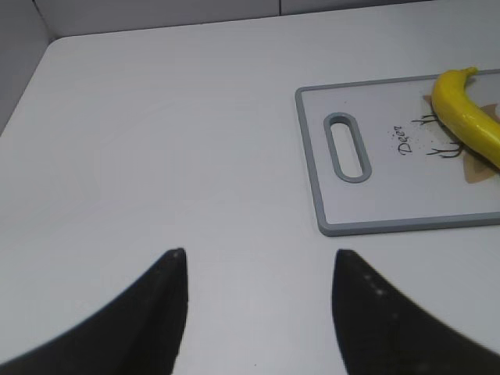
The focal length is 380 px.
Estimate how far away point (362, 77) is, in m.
0.53
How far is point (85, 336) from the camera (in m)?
0.07
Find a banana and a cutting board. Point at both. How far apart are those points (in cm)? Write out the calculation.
Banana: pixel (474, 128), depth ≈ 40.3 cm
Cutting board: pixel (414, 179), depth ≈ 40.6 cm
Difference across the image ≈ 8.1 cm
Depth difference = 40.6 - 40.3 = 0.3 cm
Total distance = √(difference across the image² + depth difference²) = √(8.1² + 0.3²) = 8.1 cm
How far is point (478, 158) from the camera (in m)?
0.42
